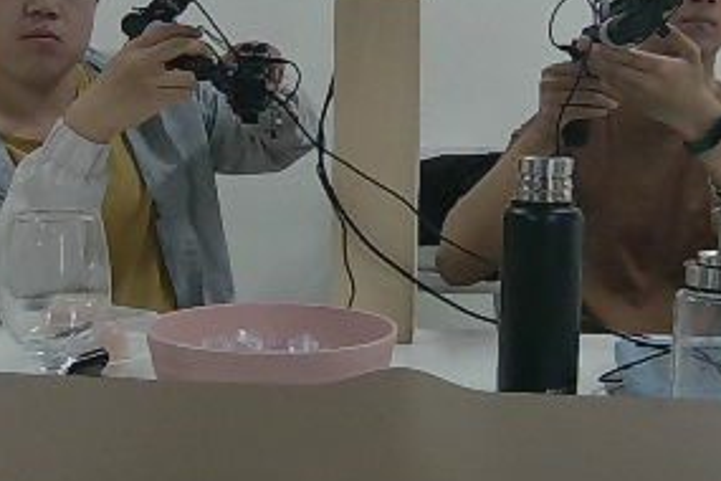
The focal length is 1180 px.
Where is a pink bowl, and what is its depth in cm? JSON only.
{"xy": [320, 322], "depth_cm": 98.9}
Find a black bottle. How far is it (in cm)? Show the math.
Location: (537, 305)
Opposite edges: (502, 274), (580, 276)
Apparent span = sqrt((580 - 502)^2 + (276 - 274)^2) = 78 px
Actual span: about 6.7 cm
Distance = focal length * actual span / apparent span = 1180 * 6.7 / 78 = 101.4 cm
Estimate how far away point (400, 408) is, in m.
0.663
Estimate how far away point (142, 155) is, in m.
1.592
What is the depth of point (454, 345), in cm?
130.2
